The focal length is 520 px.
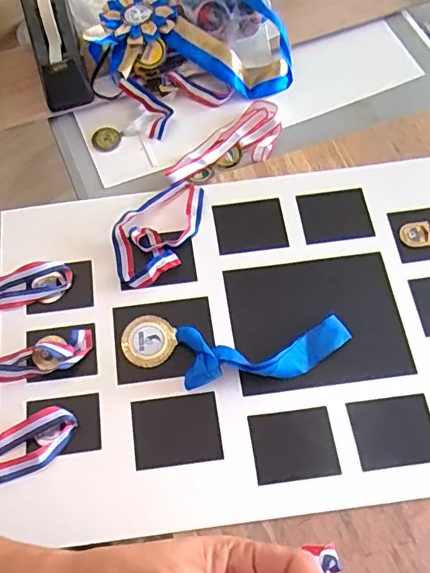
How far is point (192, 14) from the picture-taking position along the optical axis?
2.988 feet

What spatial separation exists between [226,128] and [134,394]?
0.478 meters

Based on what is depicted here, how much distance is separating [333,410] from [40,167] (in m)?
1.004

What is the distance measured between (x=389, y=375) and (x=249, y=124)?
474 mm

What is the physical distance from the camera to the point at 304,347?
2.326ft

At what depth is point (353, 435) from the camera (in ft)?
2.229

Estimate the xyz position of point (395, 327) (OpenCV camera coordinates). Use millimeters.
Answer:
(254, 58, 741)

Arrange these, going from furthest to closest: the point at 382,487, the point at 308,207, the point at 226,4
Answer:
1. the point at 226,4
2. the point at 308,207
3. the point at 382,487

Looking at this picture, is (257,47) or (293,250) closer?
(293,250)

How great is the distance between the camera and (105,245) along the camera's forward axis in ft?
2.570

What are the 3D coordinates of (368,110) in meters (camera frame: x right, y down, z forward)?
(0.266, -0.306, 0.916)

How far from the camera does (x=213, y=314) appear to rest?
742mm

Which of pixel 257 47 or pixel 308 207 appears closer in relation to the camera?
pixel 308 207

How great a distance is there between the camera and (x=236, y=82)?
916 mm

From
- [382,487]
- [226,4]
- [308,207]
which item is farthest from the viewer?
[226,4]

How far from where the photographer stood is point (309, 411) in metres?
0.687

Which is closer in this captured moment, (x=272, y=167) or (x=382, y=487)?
(x=382, y=487)

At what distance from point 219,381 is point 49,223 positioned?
36.5 centimetres

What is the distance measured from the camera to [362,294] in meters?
0.762

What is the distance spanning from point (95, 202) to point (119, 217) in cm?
5.9

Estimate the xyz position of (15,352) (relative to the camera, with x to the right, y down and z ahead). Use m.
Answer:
(-0.278, 0.093, 0.707)

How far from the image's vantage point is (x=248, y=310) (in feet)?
2.474

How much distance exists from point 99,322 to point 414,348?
44.2 centimetres
